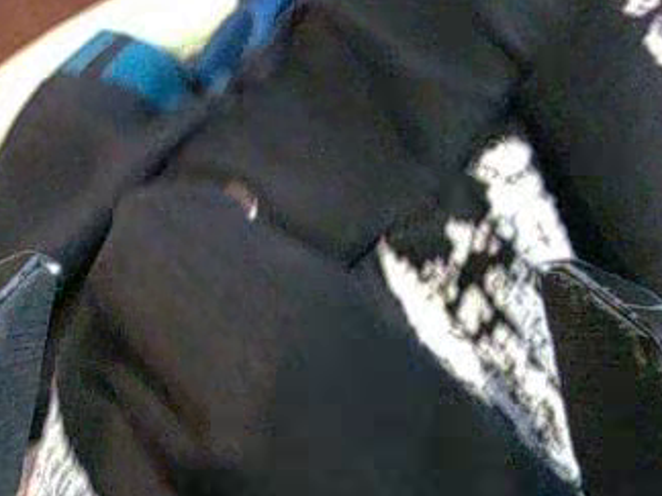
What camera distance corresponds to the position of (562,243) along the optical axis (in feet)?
0.53

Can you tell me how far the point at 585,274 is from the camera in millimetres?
108

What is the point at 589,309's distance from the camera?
0.339 feet

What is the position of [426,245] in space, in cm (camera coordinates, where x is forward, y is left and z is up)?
(16.1, -1.8, 0.1)

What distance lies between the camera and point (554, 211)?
0.537 feet

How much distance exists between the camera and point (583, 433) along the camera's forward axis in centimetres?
10.3

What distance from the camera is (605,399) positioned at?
0.319ft

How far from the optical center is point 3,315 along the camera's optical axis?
0.09 m

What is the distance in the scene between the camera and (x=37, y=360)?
0.10m

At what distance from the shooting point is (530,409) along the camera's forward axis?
0.14 meters

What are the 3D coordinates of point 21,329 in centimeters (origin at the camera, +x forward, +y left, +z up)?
(9.4, 3.6, -1.0)
